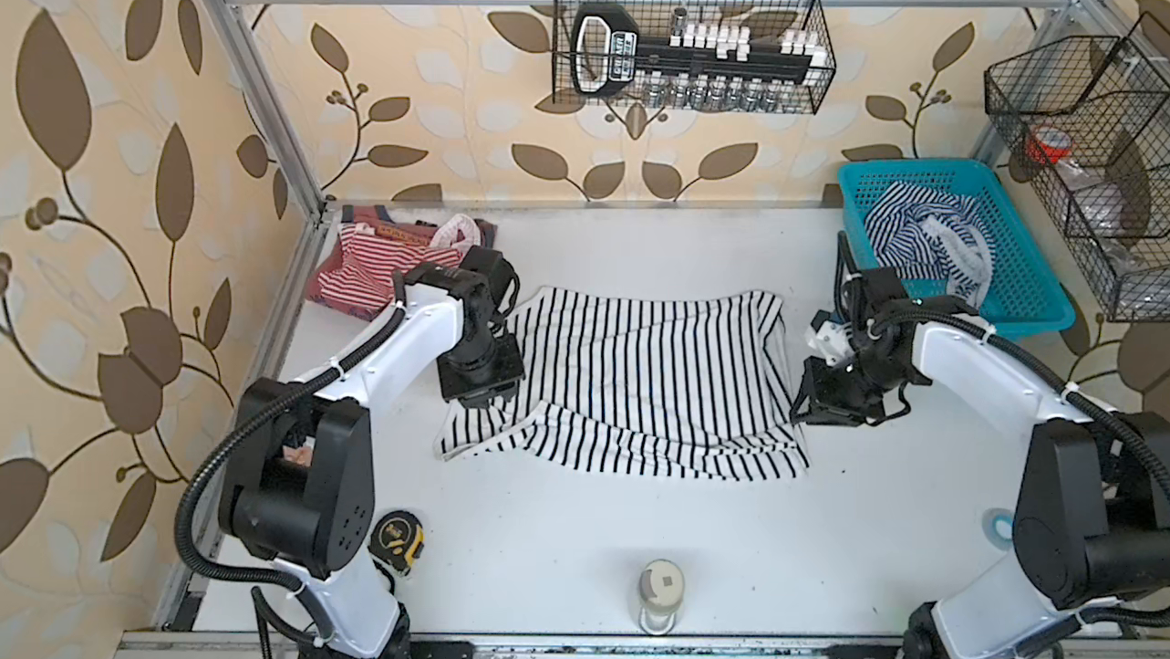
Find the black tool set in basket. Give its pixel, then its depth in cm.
(787, 71), 84.8 cm
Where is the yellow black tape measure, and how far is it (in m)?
(397, 538), 0.828 m
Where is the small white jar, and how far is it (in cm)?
(662, 581), 72.2 cm
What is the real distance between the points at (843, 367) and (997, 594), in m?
0.277
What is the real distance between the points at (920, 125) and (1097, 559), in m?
0.842
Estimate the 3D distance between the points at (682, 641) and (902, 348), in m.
0.425
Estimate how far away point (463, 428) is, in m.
0.954
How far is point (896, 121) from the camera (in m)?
1.125
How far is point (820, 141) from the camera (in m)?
1.162
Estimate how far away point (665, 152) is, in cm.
117.4
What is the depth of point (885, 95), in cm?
109.4
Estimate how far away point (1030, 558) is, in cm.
49.4
